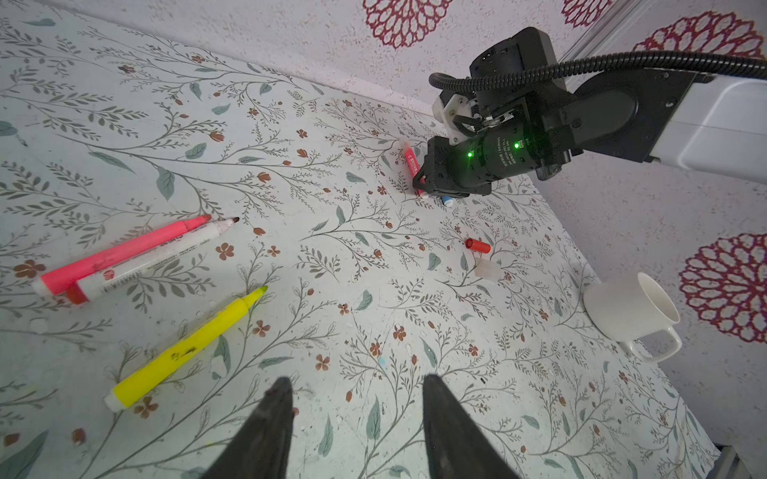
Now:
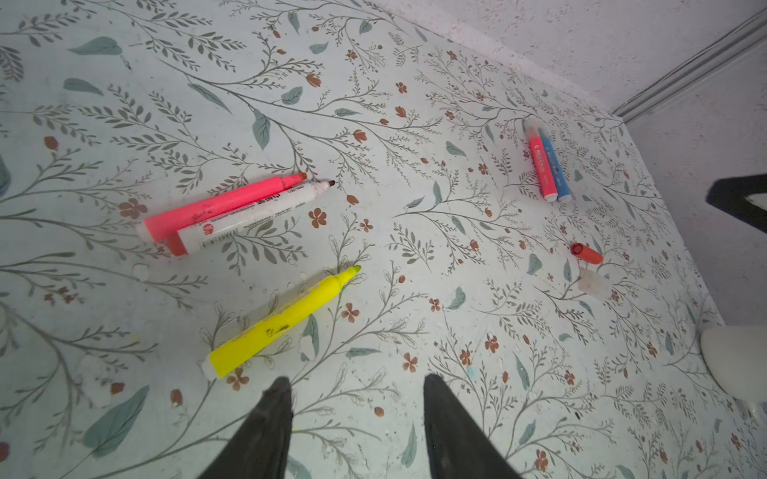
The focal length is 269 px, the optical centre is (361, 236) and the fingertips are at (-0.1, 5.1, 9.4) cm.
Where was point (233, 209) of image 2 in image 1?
[135, 254]
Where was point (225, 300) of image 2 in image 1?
[131, 337]
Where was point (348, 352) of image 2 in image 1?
[260, 364]
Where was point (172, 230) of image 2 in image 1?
[71, 282]
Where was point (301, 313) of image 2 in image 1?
[208, 336]
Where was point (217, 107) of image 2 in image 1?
[120, 169]
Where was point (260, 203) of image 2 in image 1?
[163, 245]
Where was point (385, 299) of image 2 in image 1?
[295, 312]
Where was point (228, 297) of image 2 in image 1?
[134, 334]
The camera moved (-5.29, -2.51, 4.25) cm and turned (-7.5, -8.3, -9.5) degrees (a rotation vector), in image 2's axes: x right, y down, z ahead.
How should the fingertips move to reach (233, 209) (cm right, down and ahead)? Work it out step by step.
Same point in image 1: (135, 254)
Lens distortion: small
With the camera's turn undone = (135, 254) rotated by (7.5, 8.3, 9.5) degrees = (196, 188)
Disparity in x = 196 − 233 = -37 px
Pixels from centre = 196 − 361 = -165 px
Depth = (focal length × move right − pixels from centre × move ahead) / disparity = (269 × (-5.29) − (-165) × 4.25) / (-37) = (-1423.01 − (-701.25)) / (-37) = -721.76 / (-37) = 19.5 cm
Right of the camera ≈ -9.2 cm
Down from the camera ≈ -1.8 cm
From the fingertips = (right, down, depth) − fingertips = (-9.2, -1.8, 19.5) − (-0.1, 5.1, 9.4) = (-9.1, -6.9, 10.1) cm
Is that point where the fingertips would close? no
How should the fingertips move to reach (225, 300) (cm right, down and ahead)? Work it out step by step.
Same point in image 1: (131, 337)
Lens distortion: small
With the camera's turn undone = (131, 337) rotated by (7.5, 8.3, 9.5) degrees = (188, 260)
Disparity in y = 260 − 300 = -40 px
Pixels from centre = 260 − 236 = 24 px
Depth = (focal length × move down − pixels from centre × move ahead) / disparity = (269 × (-2.51) − 24 × 4.25) / (-40) = (-675.19 − 102) / (-40) = -777.19 / (-40) = 19.4 cm
Right of the camera ≈ -9.7 cm
Down from the camera ≈ 4.3 cm
From the fingertips = (right, down, depth) − fingertips = (-9.7, 4.3, 19.4) − (-0.1, 5.1, 9.4) = (-9.6, -0.8, 10.0) cm
Is that point where the fingertips would close? no
